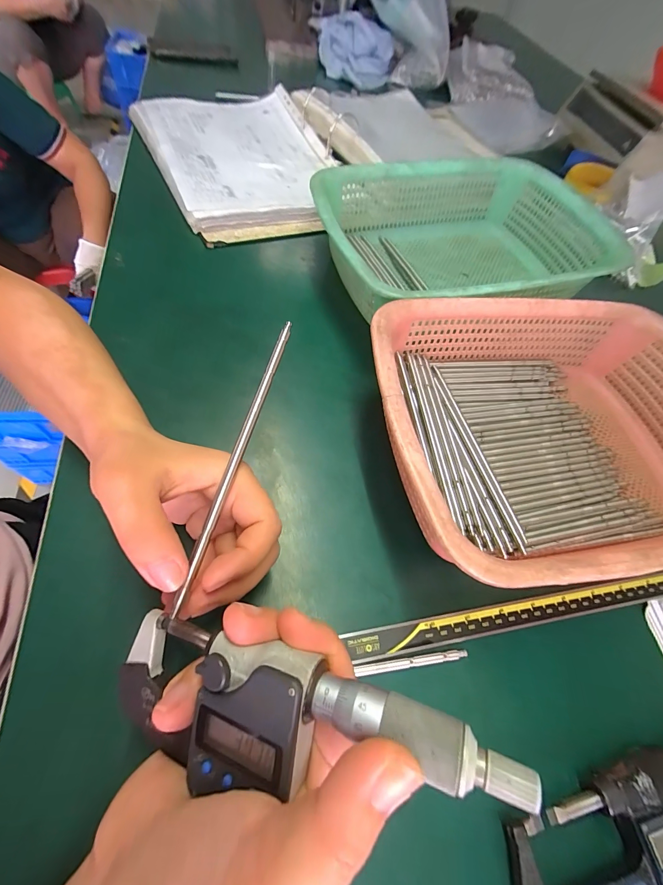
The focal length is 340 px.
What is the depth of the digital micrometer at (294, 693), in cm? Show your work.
Endpoints: (119, 685), (543, 799)
Physical size ≈ 15.5 cm
Size in pixels = √((543 - 119)² + (799 - 685)²) = 439 px
Depth = focal length · physical size / size in pixels = 340 · 15.5 / 439 = 12.0 cm
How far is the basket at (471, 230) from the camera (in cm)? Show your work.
Endpoints: (335, 265), (621, 230)
Physical size ≈ 31.4 cm
Size in pixels = √((621 - 335)² + (265 - 230)²) = 288 px
Depth = focal length · physical size / size in pixels = 340 · 31.4 / 288 = 37.1 cm
